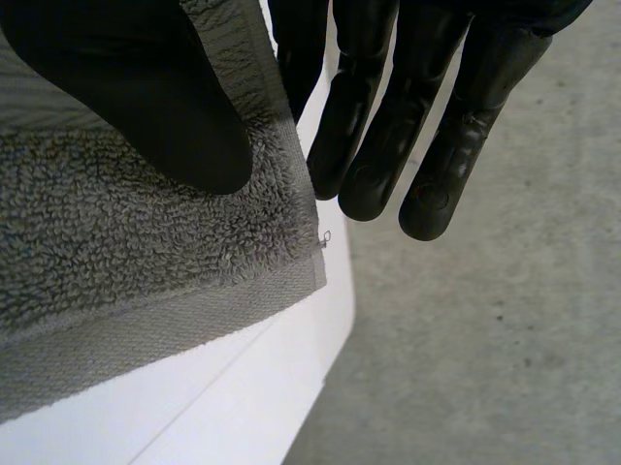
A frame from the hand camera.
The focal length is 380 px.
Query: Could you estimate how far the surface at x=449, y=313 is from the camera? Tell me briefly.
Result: From where the picture was taken, the surface at x=449, y=313 is about 55.9 centimeters away.
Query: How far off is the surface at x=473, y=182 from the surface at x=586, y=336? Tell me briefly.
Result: The Euclidean distance from the surface at x=586, y=336 to the surface at x=473, y=182 measures 25.2 centimeters.
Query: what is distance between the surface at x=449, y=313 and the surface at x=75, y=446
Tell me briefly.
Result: Taking depth into account, the surface at x=449, y=313 and the surface at x=75, y=446 are 50.2 centimeters apart.
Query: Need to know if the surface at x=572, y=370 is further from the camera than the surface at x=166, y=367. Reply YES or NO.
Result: YES
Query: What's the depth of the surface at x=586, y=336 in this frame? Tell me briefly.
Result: The surface at x=586, y=336 has a depth from the camera of 50.0 centimeters.
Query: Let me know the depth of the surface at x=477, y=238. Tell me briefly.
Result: The z-distance from the camera to the surface at x=477, y=238 is 52.1 centimeters.
